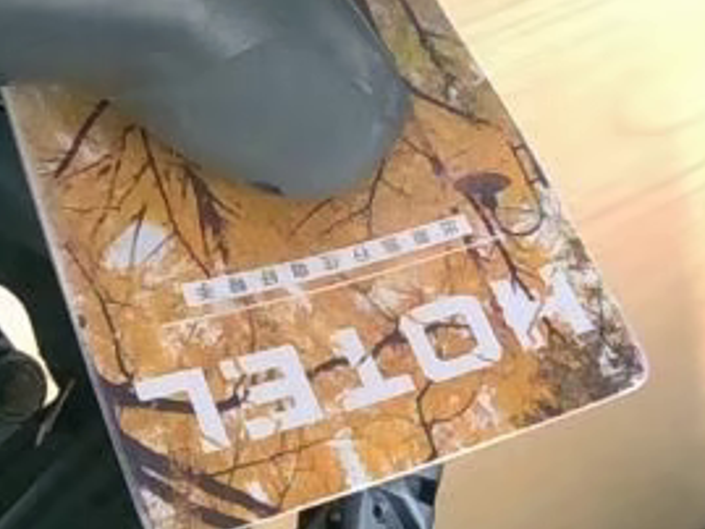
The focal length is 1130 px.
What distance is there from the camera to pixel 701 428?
0.54 m

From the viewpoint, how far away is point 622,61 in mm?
442

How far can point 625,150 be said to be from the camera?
1.490 ft

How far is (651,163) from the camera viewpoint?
0.47 metres

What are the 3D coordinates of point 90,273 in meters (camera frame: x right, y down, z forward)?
(-0.026, 0.001, 0.110)

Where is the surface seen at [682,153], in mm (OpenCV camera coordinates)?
(139, -46, 480)

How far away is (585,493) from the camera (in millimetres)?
481

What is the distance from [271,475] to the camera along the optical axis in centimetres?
10.9

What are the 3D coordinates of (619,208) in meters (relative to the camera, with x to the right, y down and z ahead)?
(0.107, -0.022, 0.459)

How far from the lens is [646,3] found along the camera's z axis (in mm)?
445

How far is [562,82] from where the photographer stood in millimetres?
421

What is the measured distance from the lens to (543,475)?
1.503 feet
